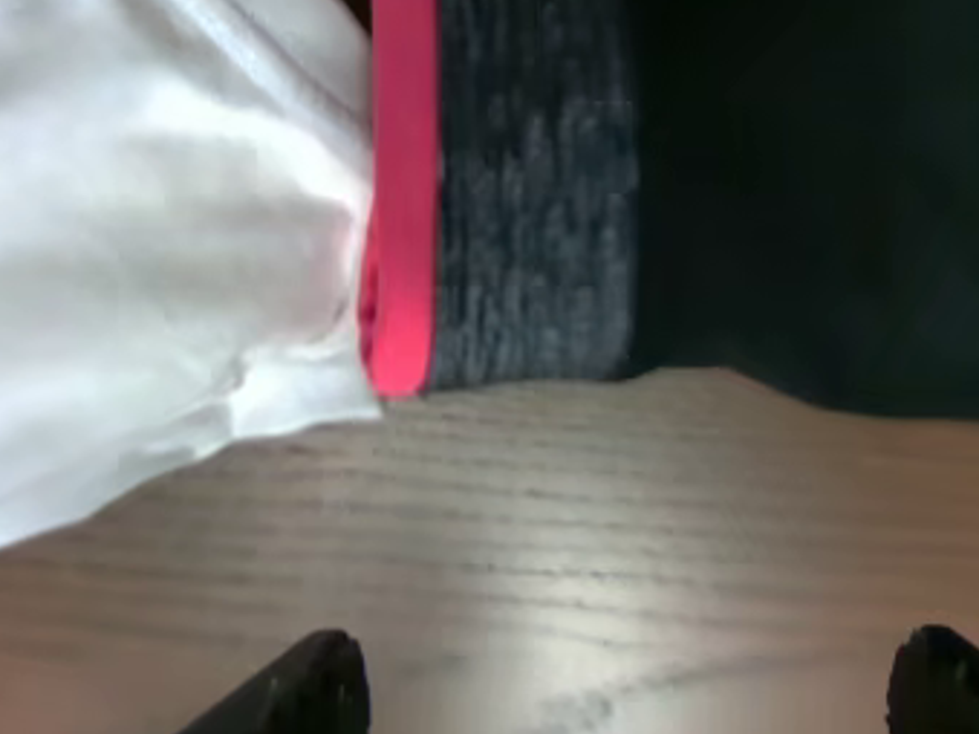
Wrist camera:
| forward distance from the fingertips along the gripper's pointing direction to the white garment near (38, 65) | 77 millimetres |
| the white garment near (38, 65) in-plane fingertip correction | Left 91 millimetres, up 48 millimetres |
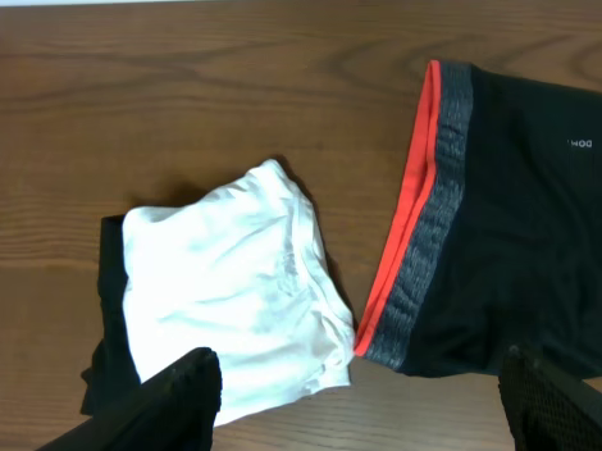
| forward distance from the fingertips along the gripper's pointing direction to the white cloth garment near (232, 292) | 250 millimetres |
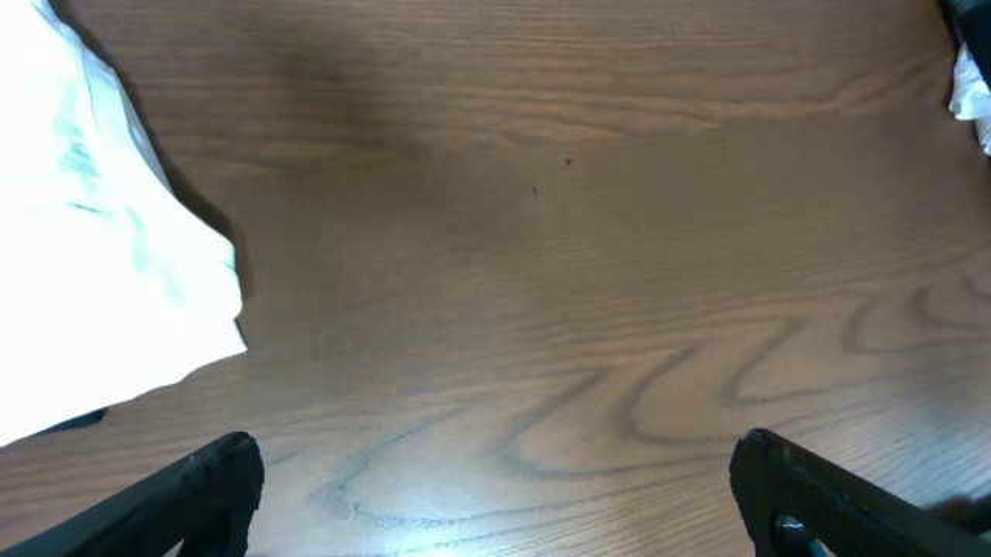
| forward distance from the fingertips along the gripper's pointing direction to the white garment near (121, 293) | 155 millimetres |
